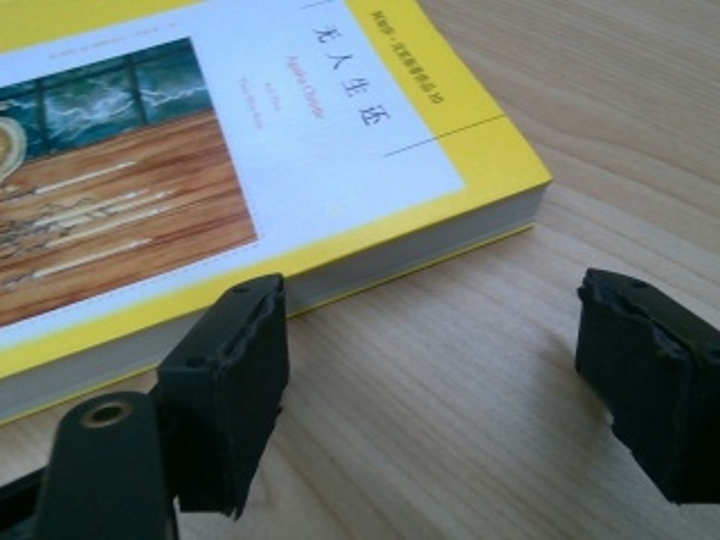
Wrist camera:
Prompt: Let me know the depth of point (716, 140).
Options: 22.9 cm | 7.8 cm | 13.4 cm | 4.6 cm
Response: 13.4 cm

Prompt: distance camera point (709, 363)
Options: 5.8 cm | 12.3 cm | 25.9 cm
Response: 5.8 cm

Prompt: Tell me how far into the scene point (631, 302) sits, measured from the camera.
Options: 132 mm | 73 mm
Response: 73 mm

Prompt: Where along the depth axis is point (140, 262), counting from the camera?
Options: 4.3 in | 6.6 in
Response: 4.3 in

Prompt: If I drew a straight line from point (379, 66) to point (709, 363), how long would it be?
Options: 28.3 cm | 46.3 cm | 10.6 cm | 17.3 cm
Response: 10.6 cm

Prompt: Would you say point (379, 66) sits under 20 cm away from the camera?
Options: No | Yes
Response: Yes

